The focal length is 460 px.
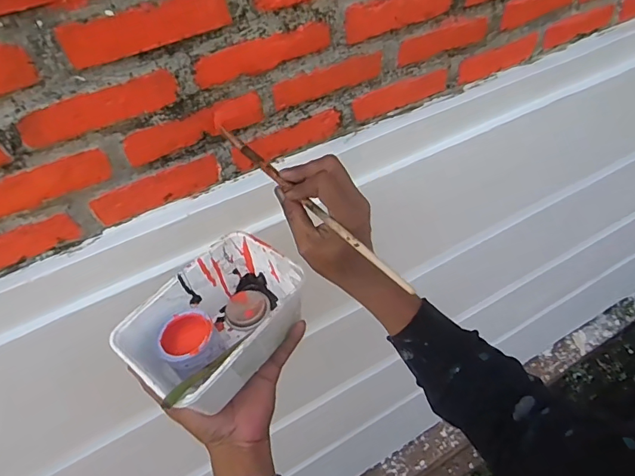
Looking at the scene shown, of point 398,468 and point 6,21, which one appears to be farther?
point 398,468

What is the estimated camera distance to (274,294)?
53.3cm

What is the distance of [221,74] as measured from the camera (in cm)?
51.5

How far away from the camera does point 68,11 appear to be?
414 mm

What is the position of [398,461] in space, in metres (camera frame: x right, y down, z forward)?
(0.282, 0.774, 1.570)

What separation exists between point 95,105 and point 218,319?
0.26 metres

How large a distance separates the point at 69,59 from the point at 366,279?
0.35m

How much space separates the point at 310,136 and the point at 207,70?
16.2 cm

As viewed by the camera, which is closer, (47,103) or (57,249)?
(47,103)

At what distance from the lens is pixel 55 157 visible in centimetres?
48.8

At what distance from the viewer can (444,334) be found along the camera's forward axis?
1.533ft

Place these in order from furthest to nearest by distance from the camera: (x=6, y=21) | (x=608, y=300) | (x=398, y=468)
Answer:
(x=608, y=300) > (x=398, y=468) > (x=6, y=21)

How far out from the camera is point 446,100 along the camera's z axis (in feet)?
2.25

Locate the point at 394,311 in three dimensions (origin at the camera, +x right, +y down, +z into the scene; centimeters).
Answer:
(8.0, 7.6, 47.2)

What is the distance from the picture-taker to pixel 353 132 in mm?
649

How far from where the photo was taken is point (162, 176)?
21.77 inches

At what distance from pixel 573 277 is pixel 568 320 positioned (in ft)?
0.55

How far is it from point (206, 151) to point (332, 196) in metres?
0.21

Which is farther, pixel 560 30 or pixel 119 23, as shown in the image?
pixel 560 30

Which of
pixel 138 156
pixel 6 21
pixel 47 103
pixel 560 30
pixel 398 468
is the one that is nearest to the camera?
pixel 6 21

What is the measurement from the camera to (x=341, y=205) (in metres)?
0.44

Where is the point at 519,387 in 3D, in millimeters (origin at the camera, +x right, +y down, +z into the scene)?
(197, 146, 437)

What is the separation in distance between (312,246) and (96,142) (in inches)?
10.02
